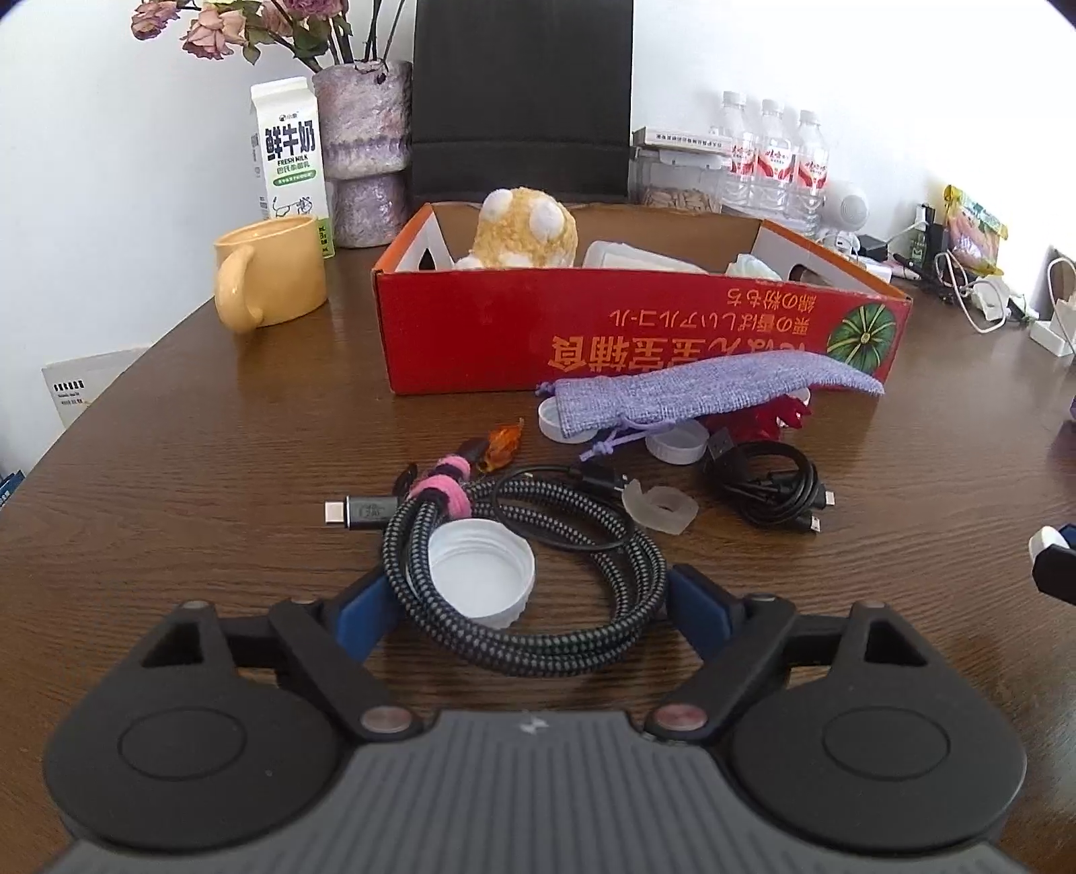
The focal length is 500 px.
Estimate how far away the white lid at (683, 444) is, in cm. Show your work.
Real size ≈ 2.7 cm
Endpoints: (655, 457), (708, 433)
Apparent size = √((708 − 655)² + (457 − 433)²) = 58 px
Depth = focal length × real size / apparent size = 500 × 2.7 / 58 = 23.3 cm
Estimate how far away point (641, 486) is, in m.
0.213
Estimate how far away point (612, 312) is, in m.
0.248
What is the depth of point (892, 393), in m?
0.296
